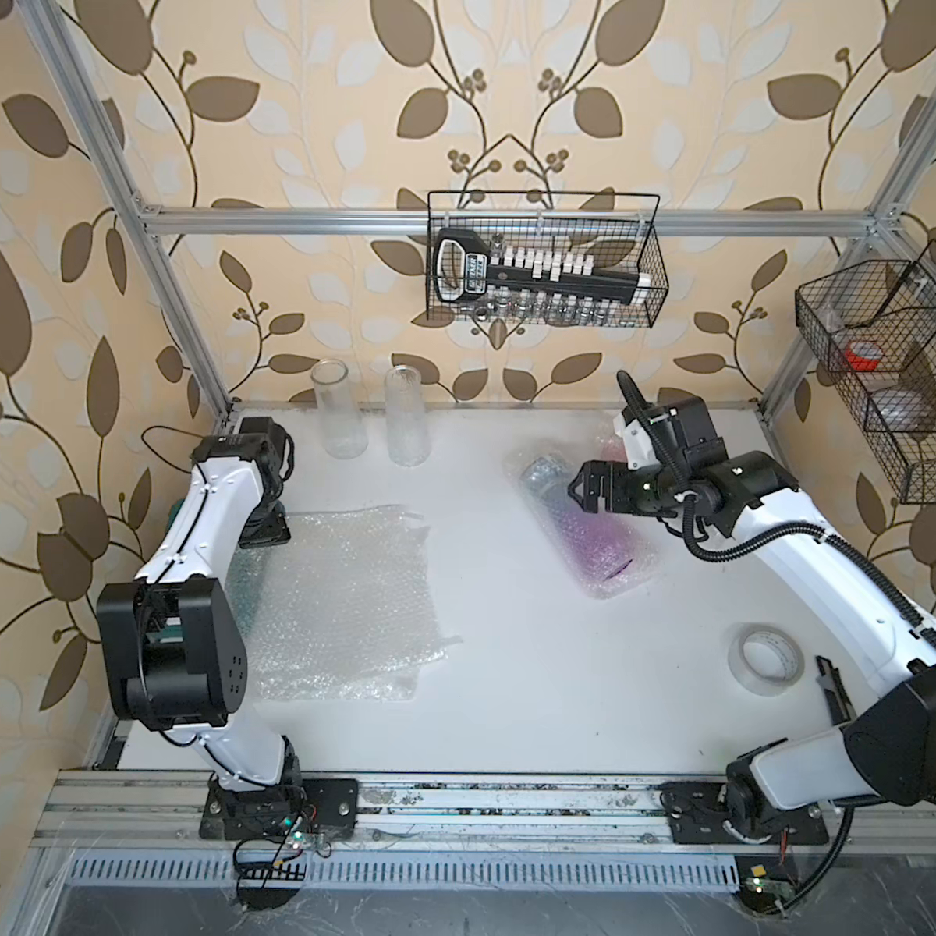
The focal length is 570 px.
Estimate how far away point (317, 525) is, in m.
1.00
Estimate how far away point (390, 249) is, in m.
0.99
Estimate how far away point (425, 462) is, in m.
1.14
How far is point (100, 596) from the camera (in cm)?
45.9
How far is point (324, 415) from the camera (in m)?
1.08
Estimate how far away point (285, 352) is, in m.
1.17
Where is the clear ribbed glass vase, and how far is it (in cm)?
(409, 441), 114.9 cm
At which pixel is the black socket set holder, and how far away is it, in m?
(466, 264), 0.854 m
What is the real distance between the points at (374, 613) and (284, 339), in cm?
58.3
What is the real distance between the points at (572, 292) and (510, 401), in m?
0.42
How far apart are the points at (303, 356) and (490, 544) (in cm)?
54.4
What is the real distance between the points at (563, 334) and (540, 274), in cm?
31.0
